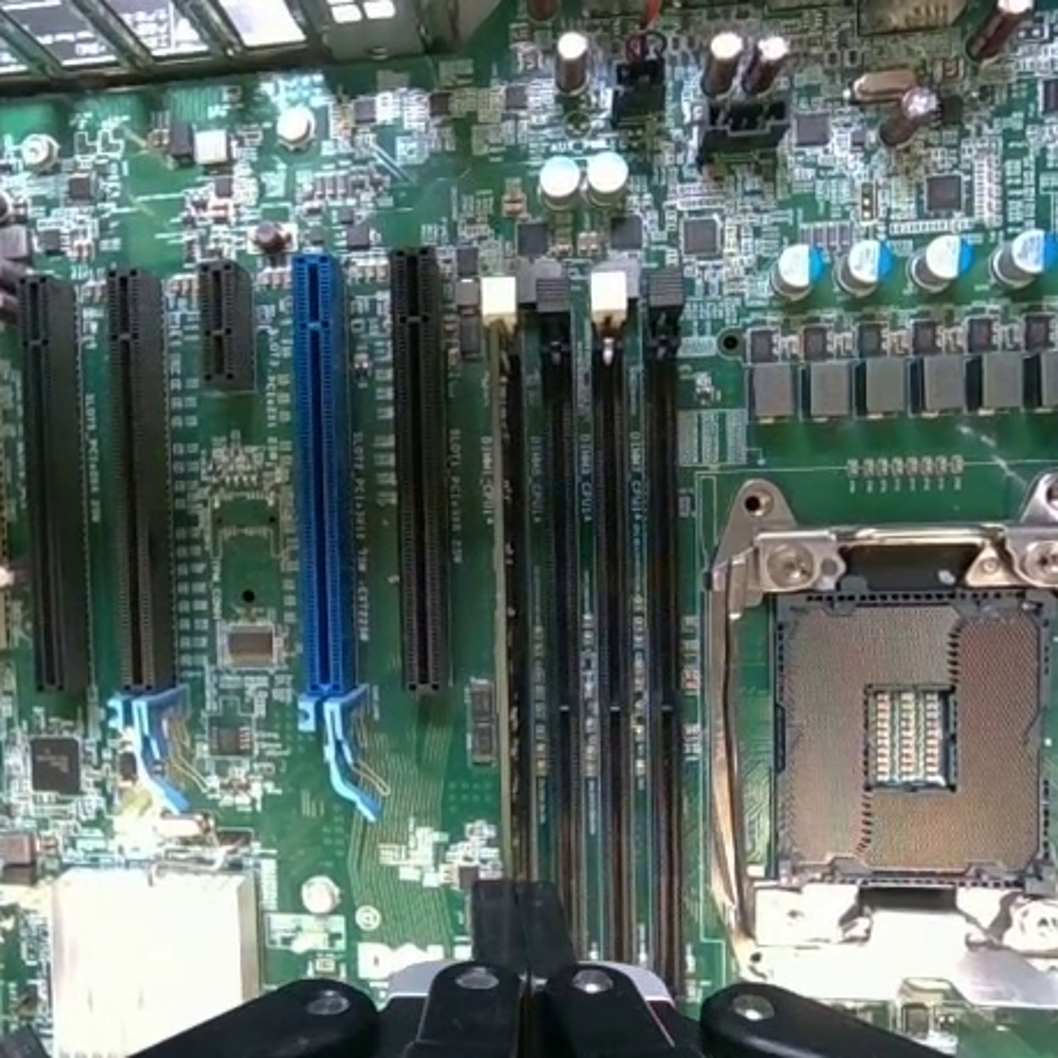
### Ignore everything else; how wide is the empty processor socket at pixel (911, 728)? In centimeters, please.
Just about 4.9 cm.

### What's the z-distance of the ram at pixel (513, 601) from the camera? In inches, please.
7.4 in.

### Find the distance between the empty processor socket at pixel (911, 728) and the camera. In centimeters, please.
Roughly 18.0 cm.

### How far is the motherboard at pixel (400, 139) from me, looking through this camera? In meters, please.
The camera is 0.190 m from the motherboard at pixel (400, 139).

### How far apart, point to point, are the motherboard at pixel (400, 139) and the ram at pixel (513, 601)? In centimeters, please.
I'd say 10.0 cm.

